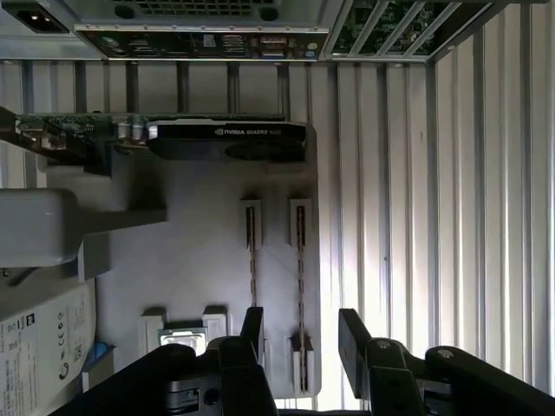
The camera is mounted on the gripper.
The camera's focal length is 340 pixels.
The camera is separated from the ram at (300, 251) by 0.262 metres.
Along the camera's viewing axis, pixel (240, 93) is 0.265 metres out.
The distance separating pixel (210, 307) and the ram at (300, 251) is roughly 0.081 metres.
From the viewpoint of this photo, pixel (453, 323) is 0.280 metres away.
Pixel (210, 307) appears at a camera distance of 0.262 metres.
The distance between the lens and pixel (360, 134) is 0.270 metres.
